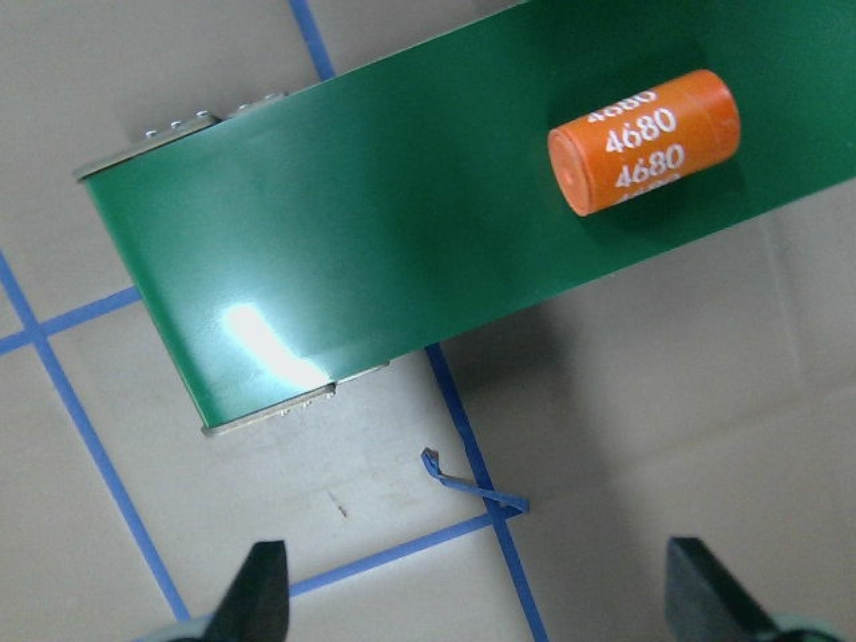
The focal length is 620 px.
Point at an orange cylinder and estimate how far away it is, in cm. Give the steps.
Location: (673, 130)
Edges: (628, 98), (663, 183)
Size in the image = sqrt((663 - 628)^2 + (183 - 98)^2) = 92 px
True size: about 4.5 cm
Depth = focal length * true size / size in the image = 620 * 4.5 / 92 = 30.3 cm
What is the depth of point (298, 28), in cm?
37.6
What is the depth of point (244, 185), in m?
0.323
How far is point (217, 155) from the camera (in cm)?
32.0
